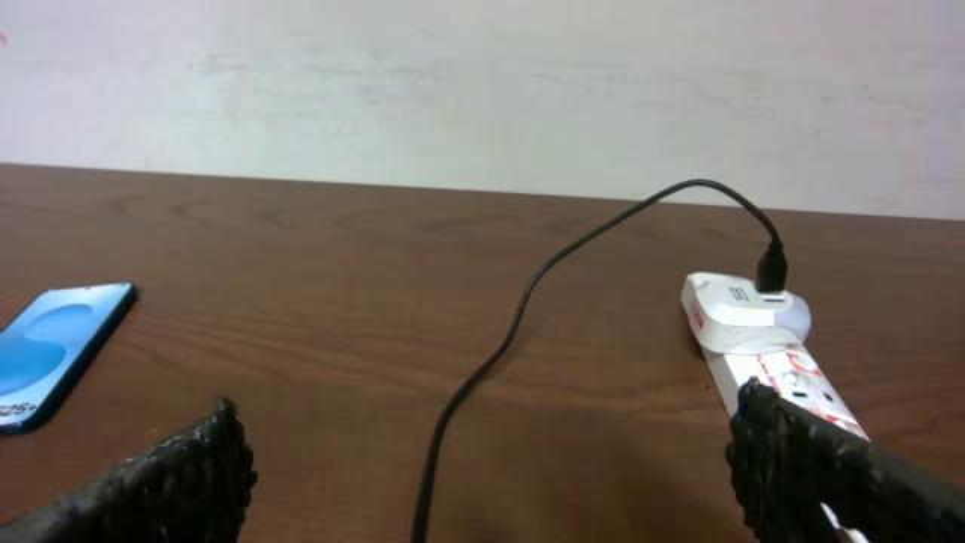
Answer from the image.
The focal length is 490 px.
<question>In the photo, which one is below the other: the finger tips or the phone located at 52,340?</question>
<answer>the finger tips</answer>
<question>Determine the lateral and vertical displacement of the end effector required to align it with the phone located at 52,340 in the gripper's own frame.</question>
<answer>31.9 centimetres to the left, 12.7 centimetres down</answer>
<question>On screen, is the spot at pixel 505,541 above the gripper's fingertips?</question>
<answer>no</answer>
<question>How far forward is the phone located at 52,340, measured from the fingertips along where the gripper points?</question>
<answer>23.2 centimetres</answer>
